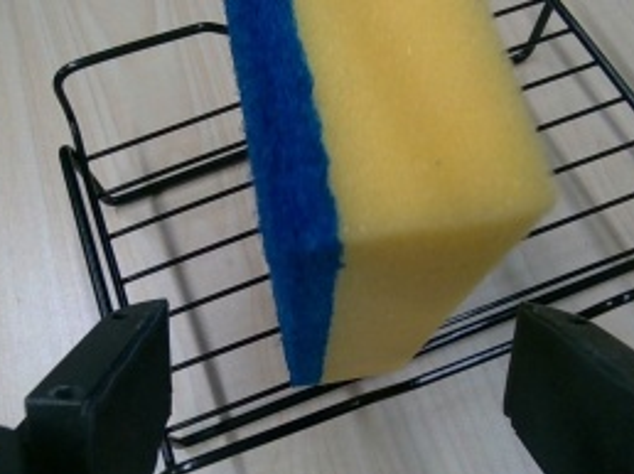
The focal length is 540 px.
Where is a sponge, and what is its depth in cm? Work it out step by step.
Pixel: (401, 170)
Endpoints: (259, 194), (538, 150)
Size in the image = √((538 - 259)² + (194 - 150)²) = 282 px
True size ≈ 3.5 cm
Distance = focal length × true size / size in the image = 540 × 3.5 / 282 = 6.7 cm
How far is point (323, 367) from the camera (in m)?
0.13
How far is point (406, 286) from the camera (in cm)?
8.2
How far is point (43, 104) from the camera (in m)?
0.25
